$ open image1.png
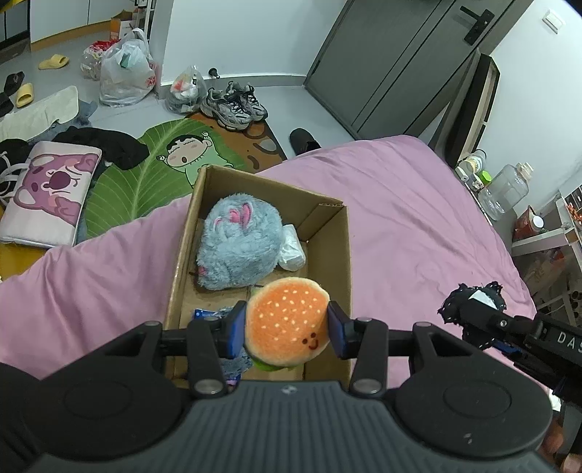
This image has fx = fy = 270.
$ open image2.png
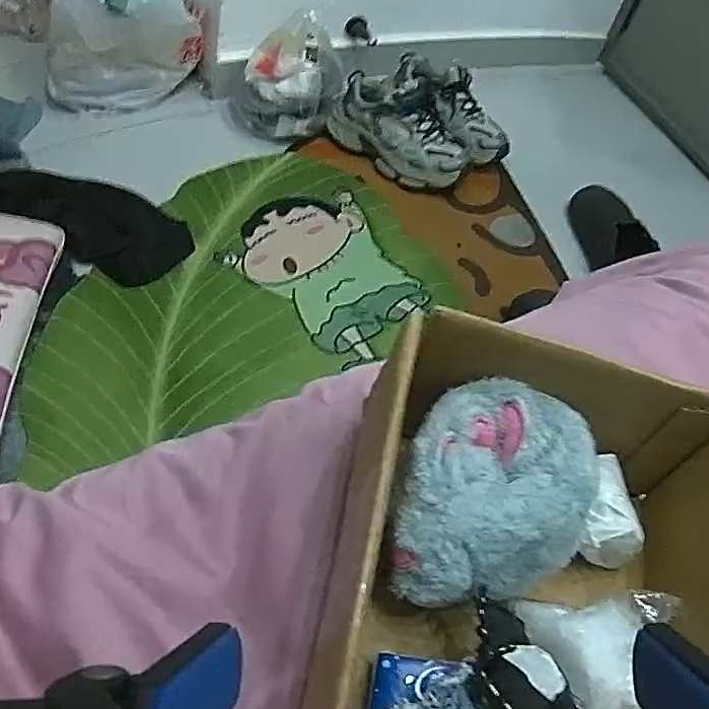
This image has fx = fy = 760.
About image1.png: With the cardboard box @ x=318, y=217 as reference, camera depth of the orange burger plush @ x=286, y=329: closer.
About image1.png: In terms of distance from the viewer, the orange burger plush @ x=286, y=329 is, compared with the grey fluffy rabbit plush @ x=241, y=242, closer.
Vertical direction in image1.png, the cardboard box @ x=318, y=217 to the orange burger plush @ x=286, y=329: down.
